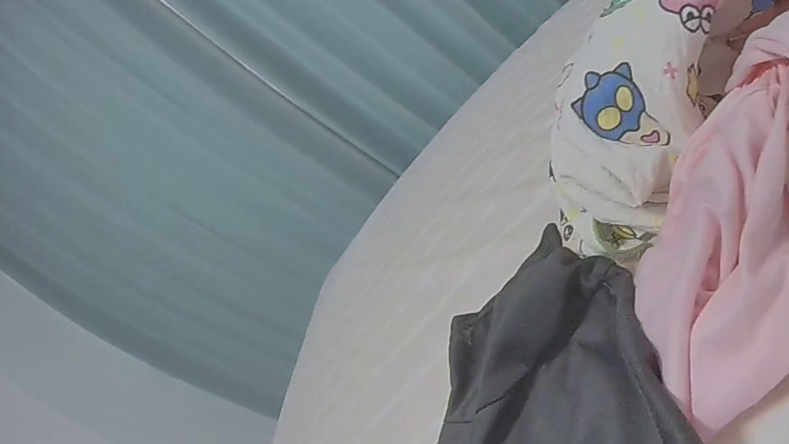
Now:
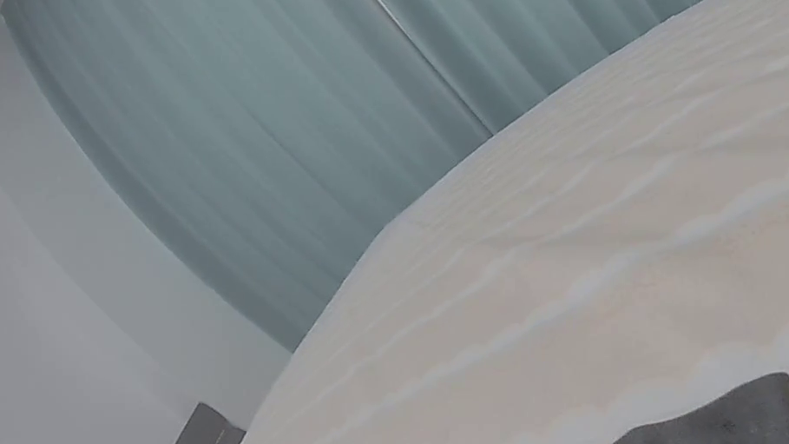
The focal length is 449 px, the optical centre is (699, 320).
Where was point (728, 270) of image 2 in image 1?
[510, 248]
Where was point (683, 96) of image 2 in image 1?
[507, 149]
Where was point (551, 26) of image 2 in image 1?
[422, 70]
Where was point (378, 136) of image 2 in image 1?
[299, 201]
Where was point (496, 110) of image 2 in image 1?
[396, 153]
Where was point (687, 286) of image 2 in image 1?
[499, 258]
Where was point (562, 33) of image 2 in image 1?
[433, 74]
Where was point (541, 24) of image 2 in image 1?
[413, 71]
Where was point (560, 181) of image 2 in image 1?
[451, 217]
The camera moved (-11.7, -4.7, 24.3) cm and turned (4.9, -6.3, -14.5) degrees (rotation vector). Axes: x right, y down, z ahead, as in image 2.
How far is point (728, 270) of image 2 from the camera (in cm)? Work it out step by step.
In image 1: (510, 248)
Lens distortion: too large to triangulate
Depth ≈ 15.1 cm
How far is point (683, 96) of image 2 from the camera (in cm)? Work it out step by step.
In image 1: (507, 149)
Lens distortion: too large to triangulate
Depth ≈ 32.1 cm
